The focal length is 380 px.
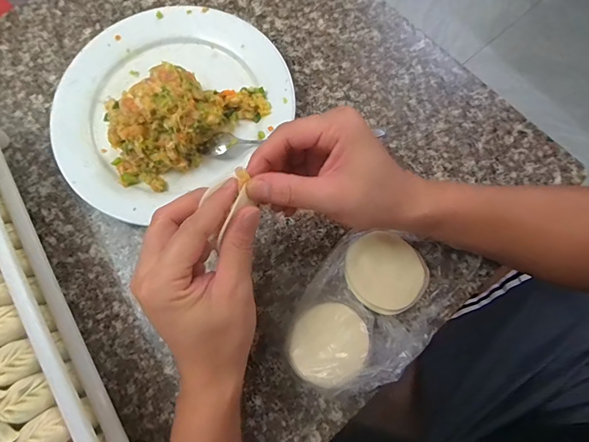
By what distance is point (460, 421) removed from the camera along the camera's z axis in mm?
525

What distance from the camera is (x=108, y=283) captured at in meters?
0.373

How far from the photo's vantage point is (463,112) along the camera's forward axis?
0.409 metres

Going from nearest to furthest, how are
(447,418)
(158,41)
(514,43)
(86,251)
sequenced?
1. (86,251)
2. (158,41)
3. (447,418)
4. (514,43)

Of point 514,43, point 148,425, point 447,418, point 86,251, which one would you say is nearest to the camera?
point 148,425

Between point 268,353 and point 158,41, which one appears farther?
point 158,41

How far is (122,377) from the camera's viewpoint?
1.153 ft

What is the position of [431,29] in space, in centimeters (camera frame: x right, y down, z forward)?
(50.3, -70.3, 138.3)

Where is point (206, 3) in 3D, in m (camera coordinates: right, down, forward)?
(-0.106, -0.263, 0.454)

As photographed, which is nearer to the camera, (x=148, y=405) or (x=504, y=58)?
(x=148, y=405)

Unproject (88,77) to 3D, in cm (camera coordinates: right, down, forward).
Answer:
(-22.2, -15.5, 40.6)

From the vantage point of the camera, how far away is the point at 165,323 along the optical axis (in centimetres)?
24.9

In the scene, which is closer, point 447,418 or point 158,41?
point 158,41

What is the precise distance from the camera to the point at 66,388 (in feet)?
0.902

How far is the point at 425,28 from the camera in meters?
1.384

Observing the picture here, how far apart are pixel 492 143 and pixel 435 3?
1228 millimetres

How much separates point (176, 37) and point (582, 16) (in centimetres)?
148.6

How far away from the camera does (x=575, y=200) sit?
315 millimetres

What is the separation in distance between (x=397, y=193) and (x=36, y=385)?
30.3cm

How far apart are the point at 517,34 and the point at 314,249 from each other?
1.310m

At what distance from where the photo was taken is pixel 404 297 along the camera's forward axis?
35.1 cm

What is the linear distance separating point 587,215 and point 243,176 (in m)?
0.276

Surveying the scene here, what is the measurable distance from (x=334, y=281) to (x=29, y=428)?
26.2cm
